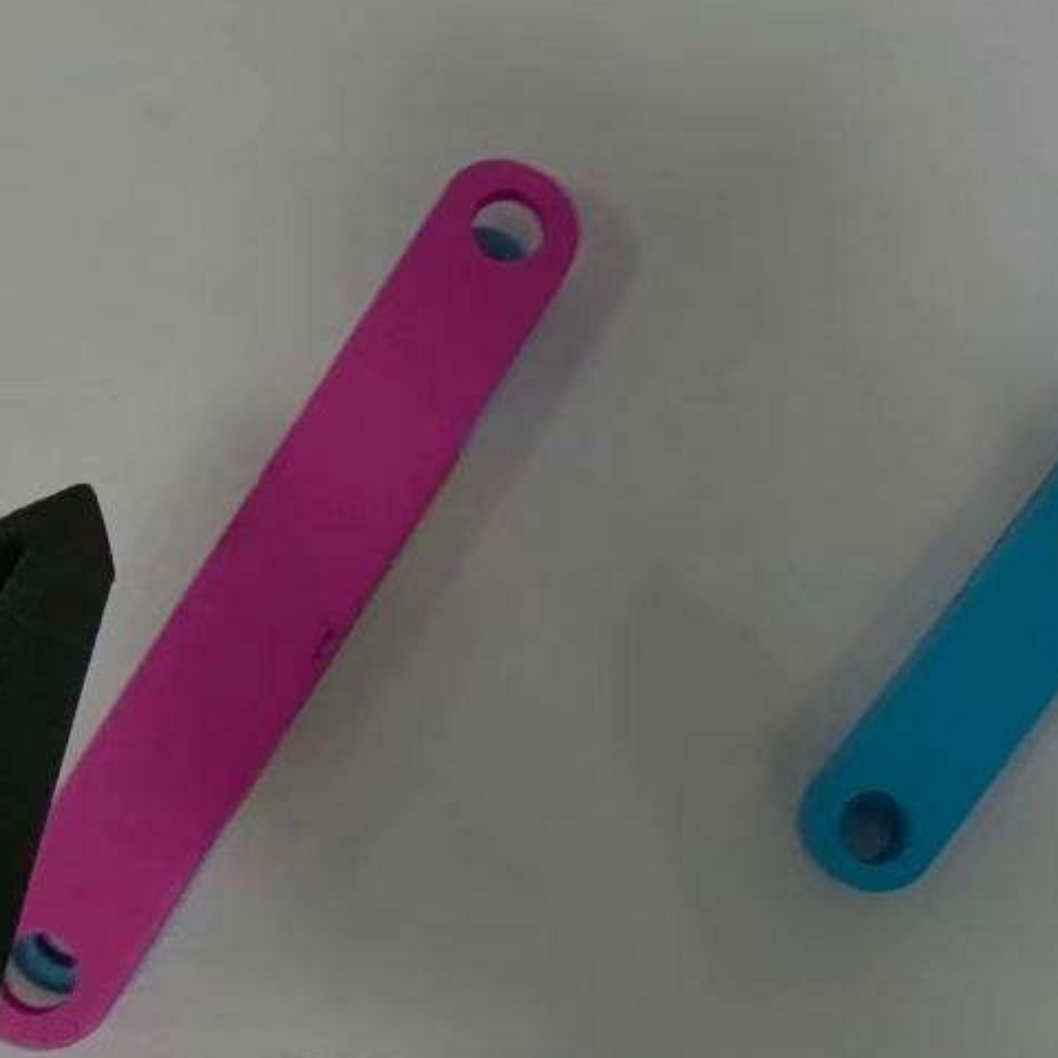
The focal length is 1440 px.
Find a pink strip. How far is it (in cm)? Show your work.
Location: (350, 480)
Edge pixels: (205, 563), (336, 646)
Apparent span = √((336 − 205)² + (646 − 563)²) = 155 px
Actual span ≈ 2.0 cm
Distance = focal length × actual span ÷ apparent span = 1440 × 2.0 ÷ 155 = 18.6 cm
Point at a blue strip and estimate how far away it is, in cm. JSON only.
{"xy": [908, 774], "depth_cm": 19.3}
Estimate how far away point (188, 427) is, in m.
0.20
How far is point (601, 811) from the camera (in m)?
0.20
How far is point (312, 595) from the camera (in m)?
0.19
